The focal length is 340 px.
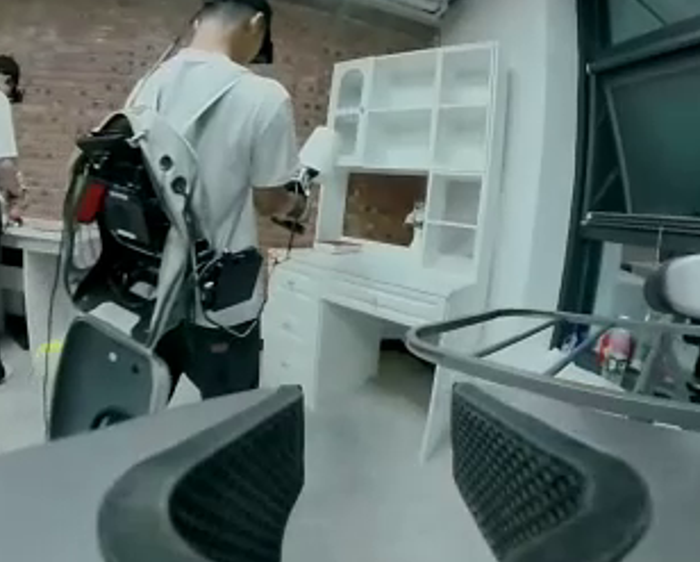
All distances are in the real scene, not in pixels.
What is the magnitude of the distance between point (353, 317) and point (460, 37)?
1.974 meters

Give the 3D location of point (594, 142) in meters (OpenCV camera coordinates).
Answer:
(1.174, -0.629, 1.326)

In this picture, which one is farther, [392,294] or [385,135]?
[385,135]

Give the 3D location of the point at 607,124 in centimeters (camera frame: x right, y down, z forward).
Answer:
(128.8, -74.0, 132.6)

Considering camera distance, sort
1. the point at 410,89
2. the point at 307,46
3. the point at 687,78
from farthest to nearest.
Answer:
the point at 307,46
the point at 410,89
the point at 687,78

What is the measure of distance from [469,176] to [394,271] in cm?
56.7

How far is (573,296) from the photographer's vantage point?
1.526m

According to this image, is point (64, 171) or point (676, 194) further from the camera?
point (64, 171)

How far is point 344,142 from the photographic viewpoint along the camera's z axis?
1.874 meters

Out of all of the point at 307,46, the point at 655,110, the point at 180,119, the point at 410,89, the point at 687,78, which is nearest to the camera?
the point at 180,119

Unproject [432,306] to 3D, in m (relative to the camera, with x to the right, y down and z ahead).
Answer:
(0.302, 0.096, 1.254)

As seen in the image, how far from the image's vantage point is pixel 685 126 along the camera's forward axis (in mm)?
985

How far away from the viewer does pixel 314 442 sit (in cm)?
148.6

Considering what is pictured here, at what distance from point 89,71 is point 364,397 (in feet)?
8.513

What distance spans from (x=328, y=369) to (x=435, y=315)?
0.713 m

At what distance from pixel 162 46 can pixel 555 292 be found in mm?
2713

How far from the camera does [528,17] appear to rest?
129.8 centimetres

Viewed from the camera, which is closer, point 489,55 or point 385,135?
point 489,55

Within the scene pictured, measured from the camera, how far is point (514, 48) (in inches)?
56.09

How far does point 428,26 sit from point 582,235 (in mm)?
1972

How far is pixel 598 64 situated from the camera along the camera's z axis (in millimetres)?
1189

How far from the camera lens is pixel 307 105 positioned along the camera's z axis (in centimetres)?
208.4

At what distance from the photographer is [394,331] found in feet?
8.042
